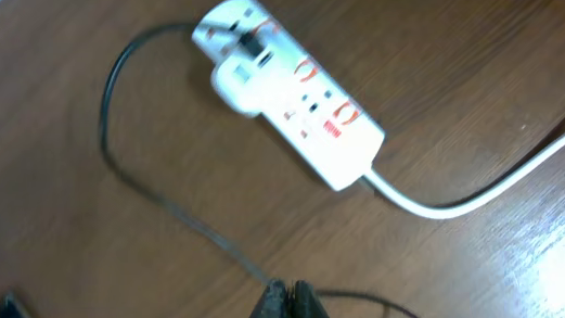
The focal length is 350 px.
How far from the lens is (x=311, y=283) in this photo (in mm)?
322

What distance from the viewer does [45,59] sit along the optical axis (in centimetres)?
38.8

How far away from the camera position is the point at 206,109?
1.169 ft

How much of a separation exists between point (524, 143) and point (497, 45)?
3.78 inches

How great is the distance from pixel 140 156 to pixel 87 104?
8.3 cm

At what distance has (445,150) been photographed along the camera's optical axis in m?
0.32

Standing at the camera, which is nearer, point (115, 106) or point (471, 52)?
point (471, 52)

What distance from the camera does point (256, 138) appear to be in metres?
0.34

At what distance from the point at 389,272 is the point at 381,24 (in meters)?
0.24

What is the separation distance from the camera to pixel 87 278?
1.153 feet

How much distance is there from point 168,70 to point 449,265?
0.33 m

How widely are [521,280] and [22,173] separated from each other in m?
0.50

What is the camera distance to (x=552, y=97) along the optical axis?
0.31 meters

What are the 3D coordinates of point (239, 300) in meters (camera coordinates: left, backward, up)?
(0.040, -0.328, -0.133)

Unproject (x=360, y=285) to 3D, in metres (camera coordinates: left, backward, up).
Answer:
(-0.072, -0.316, -0.116)

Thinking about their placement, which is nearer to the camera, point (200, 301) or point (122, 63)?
point (200, 301)

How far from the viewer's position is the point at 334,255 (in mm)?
322

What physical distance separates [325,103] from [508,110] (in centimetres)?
16.9

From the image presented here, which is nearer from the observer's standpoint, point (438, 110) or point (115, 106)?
point (438, 110)

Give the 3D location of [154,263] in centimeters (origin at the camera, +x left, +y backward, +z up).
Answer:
(12.4, -34.4, -10.2)

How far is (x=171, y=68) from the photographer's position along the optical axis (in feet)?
1.20
